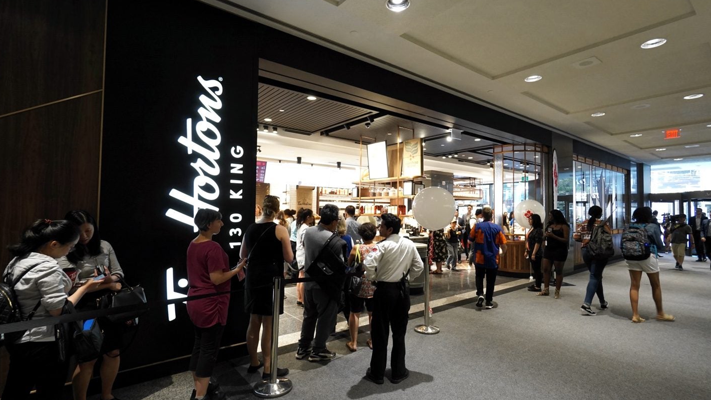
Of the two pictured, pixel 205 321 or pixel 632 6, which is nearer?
pixel 205 321

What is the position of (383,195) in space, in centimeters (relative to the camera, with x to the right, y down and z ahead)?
(70, -11, 828)

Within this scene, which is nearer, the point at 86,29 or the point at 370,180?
the point at 86,29

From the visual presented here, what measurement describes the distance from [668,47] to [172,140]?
597cm

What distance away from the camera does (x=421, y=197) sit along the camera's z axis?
5086 millimetres

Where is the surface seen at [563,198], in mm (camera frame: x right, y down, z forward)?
(5539, -43, 8827)

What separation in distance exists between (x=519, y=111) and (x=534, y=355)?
5.31 meters

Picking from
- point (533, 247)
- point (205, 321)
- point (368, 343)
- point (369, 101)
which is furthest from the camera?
point (533, 247)

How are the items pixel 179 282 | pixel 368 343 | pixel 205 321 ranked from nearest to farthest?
pixel 205 321, pixel 179 282, pixel 368 343

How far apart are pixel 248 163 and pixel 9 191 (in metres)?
1.79

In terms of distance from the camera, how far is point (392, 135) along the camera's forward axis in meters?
8.18

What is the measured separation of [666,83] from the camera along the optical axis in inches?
213

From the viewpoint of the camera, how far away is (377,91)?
4.88 meters

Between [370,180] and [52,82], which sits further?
[370,180]

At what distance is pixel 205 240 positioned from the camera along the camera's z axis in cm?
264

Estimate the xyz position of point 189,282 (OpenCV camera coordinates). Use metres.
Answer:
(-1.31, 0.65, 2.75)

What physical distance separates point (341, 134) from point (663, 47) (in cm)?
599

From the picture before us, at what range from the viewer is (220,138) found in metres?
3.51

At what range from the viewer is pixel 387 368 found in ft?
10.9

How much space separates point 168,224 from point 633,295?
5.96 metres

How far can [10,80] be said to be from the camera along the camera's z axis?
8.69ft

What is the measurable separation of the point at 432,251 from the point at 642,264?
363cm

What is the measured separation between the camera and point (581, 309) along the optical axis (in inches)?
206
